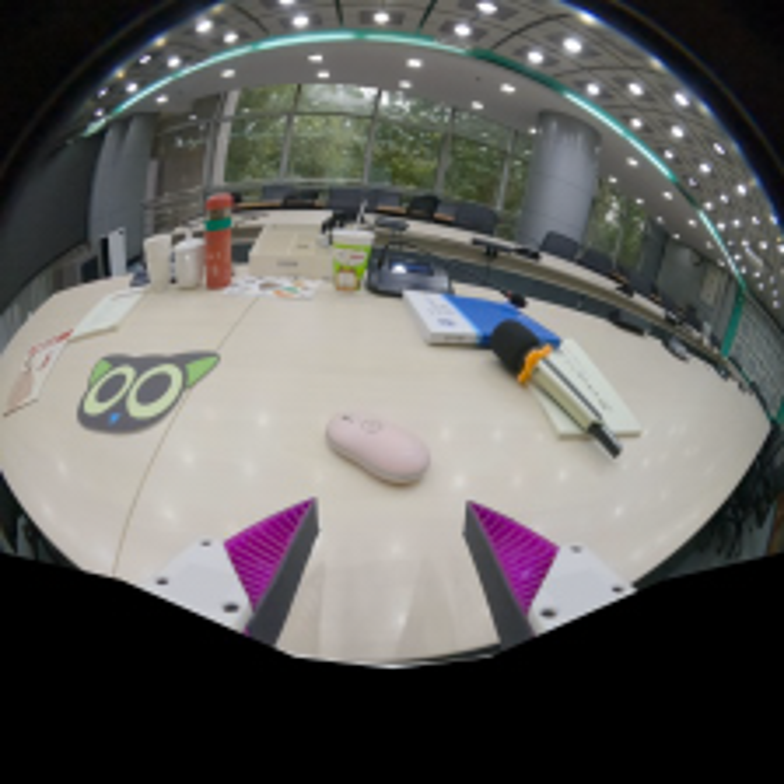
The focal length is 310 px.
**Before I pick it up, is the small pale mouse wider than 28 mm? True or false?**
True

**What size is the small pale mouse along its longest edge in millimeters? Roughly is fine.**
99 mm

